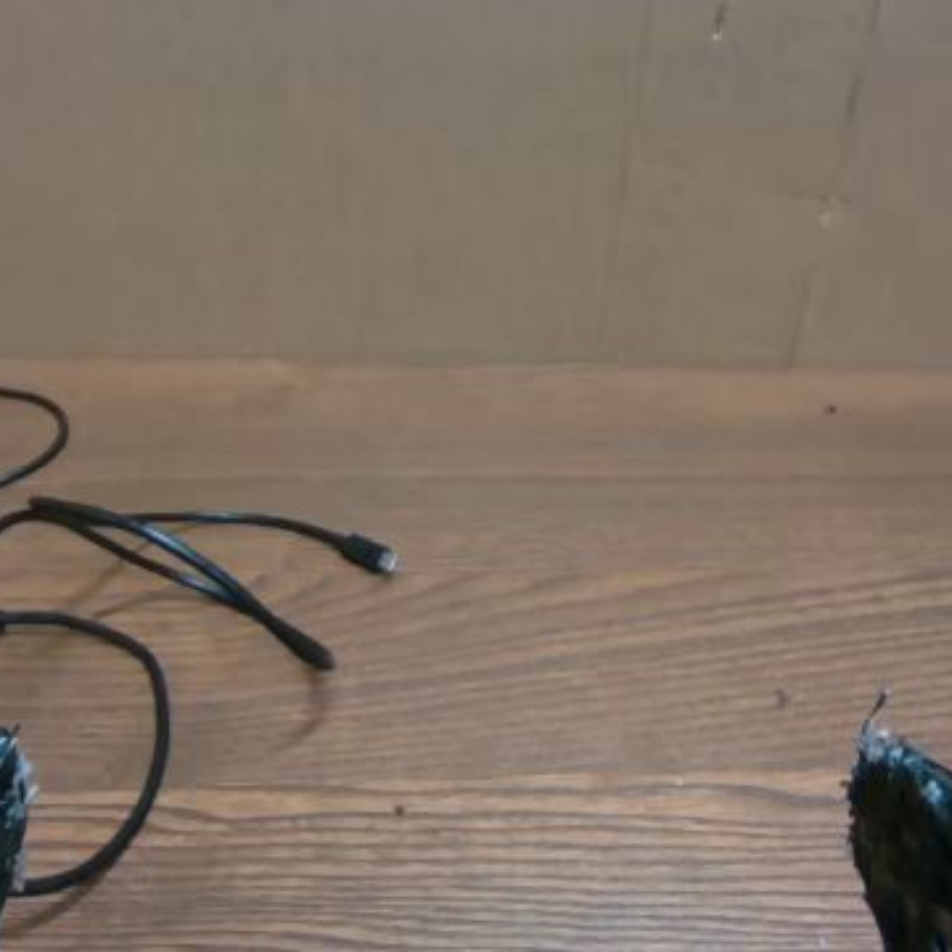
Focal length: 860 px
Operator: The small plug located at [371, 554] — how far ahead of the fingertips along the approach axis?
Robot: 0.28 metres forward.
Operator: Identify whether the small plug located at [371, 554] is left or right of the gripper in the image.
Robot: Pretty sure it's left.
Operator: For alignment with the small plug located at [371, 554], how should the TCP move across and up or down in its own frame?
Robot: Shift 0.04 metres left and 0.14 metres down.
